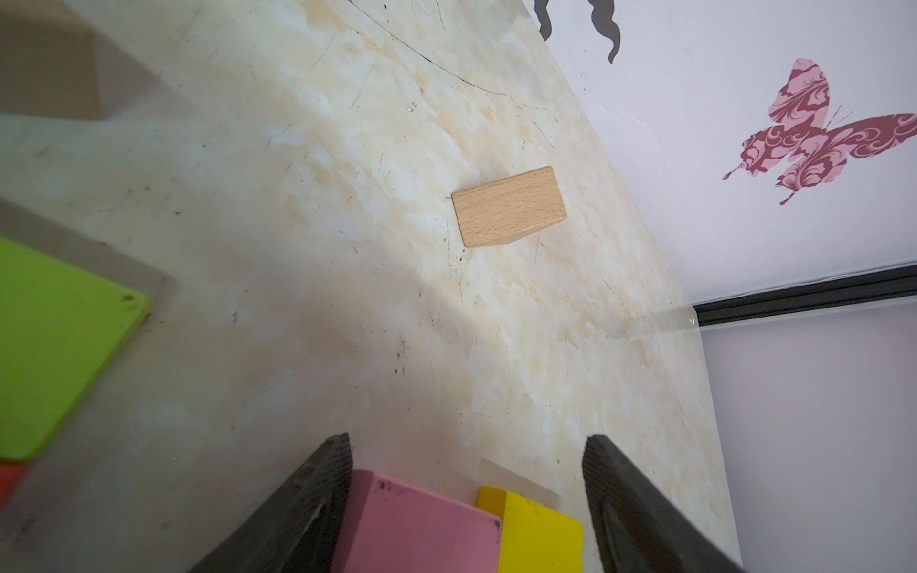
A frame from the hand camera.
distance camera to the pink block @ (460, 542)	4 inches.
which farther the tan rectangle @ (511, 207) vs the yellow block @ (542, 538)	The tan rectangle.
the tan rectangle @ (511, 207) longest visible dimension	2 inches.
